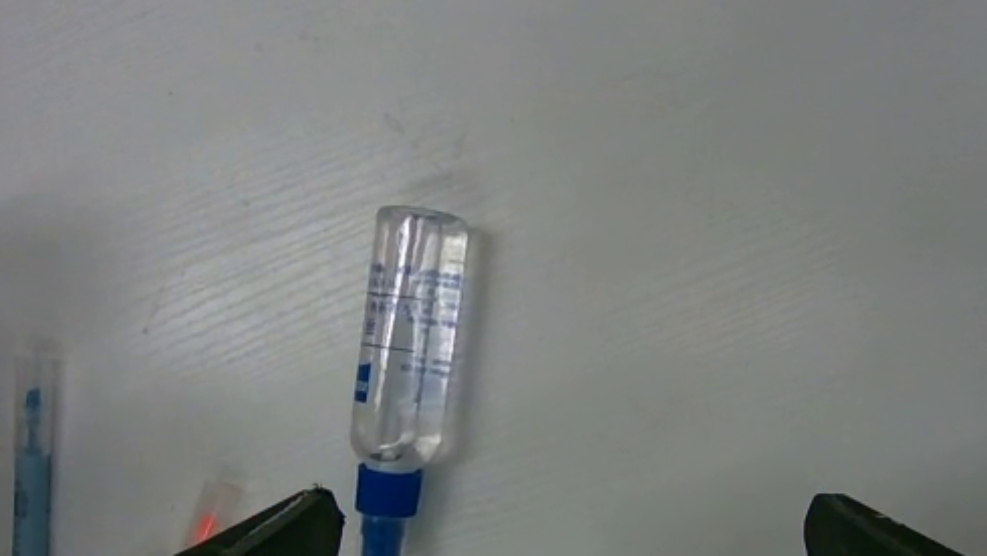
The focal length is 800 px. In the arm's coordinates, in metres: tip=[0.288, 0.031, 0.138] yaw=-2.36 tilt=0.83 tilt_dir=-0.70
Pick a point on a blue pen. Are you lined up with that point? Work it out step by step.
Blue pen: pixel (39, 367)
Spot straight below the gripper: (610, 445)
Error right in the picture: about -0.224 m
Error up in the picture: about 0.029 m
Picture right, in the arm's axes = (cos(yaw), sin(yaw)) = (cos(-2.36), sin(-2.36)) = (-0.710, -0.704)
Picture up, in the arm's axes = (-sin(yaw), cos(yaw)) = (0.704, -0.710)
Move = error right * picture right + error up * picture up = -0.224 * (-0.710, -0.704) + 0.029 * (0.704, -0.710) = (0.179, 0.137) m
Goal = tip + move = (0.288, 0.031) + (0.179, 0.137) = (0.467, 0.168) m
Length of the move = sqrt(0.179^2 + 0.137^2) = 0.225 m
Lined up (within 0.02 m)? 0.225 >= 0.02, so no
